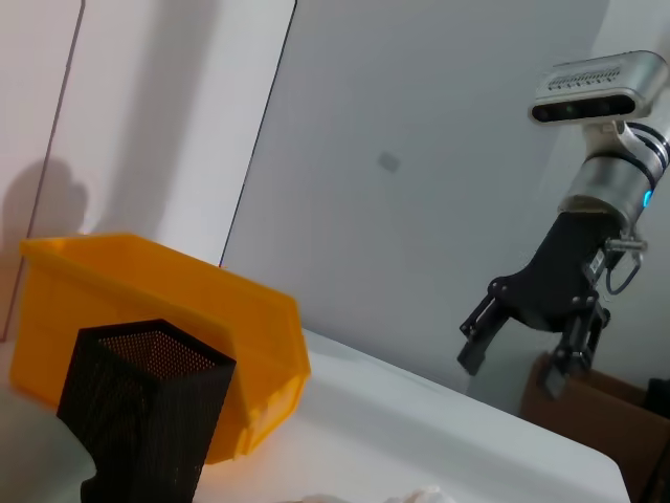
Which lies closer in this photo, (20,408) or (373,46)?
(20,408)

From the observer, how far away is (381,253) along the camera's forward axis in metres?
0.913

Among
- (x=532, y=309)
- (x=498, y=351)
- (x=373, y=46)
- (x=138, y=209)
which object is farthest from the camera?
(x=498, y=351)

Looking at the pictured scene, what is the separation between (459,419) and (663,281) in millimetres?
2270

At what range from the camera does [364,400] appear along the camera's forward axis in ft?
2.388

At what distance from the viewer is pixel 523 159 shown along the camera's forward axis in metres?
0.853

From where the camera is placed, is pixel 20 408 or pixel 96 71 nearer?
pixel 20 408

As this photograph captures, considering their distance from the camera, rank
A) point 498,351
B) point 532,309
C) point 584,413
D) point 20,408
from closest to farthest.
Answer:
1. point 20,408
2. point 532,309
3. point 584,413
4. point 498,351

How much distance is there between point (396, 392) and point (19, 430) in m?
0.488

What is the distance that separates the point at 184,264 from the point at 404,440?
0.286 metres

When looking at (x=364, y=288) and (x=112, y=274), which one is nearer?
(x=112, y=274)

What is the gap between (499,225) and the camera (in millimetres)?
871

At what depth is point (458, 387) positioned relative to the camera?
2.977 ft

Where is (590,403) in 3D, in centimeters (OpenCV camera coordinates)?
(98.4, 55.9, 241.1)

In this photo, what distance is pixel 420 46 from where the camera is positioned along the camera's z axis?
0.866m

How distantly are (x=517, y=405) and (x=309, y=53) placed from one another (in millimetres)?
2334

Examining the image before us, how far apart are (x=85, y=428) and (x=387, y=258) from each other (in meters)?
0.585

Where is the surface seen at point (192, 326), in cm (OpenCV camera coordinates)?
(-9.6, 5.1, 45.2)

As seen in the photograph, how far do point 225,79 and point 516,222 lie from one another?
425 mm

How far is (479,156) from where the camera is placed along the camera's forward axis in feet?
2.840

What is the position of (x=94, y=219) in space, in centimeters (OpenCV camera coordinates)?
(-23.8, -3.6, 65.5)

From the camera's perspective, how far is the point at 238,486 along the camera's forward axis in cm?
48.0

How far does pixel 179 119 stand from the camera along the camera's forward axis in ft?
2.399
